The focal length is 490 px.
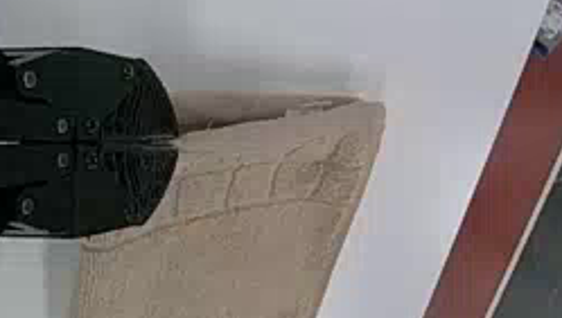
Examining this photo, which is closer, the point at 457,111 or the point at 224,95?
the point at 224,95

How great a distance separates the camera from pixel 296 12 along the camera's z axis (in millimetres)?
276

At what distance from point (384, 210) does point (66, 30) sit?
265 mm

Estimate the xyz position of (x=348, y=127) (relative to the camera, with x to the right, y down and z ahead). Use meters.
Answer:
(0.044, -0.021, 0.313)

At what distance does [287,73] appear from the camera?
0.29 meters

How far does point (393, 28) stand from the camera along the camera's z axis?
0.32m

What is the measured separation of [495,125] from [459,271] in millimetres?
2313

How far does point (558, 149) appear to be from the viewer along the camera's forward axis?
102.83 inches

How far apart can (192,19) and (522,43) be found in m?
0.29

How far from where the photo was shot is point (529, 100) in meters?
2.16

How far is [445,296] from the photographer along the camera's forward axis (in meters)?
2.55

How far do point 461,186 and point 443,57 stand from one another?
0.466 feet

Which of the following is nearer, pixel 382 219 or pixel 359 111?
pixel 359 111

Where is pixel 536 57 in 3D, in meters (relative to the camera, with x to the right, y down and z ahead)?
(1.131, -0.451, 2.033)

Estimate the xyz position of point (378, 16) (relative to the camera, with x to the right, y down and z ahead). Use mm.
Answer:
(62, -91, 305)

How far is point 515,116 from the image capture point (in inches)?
84.49

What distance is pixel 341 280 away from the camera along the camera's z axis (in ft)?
1.33

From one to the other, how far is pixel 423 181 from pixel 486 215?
2242 millimetres

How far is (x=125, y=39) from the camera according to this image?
0.24m

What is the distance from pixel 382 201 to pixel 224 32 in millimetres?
197
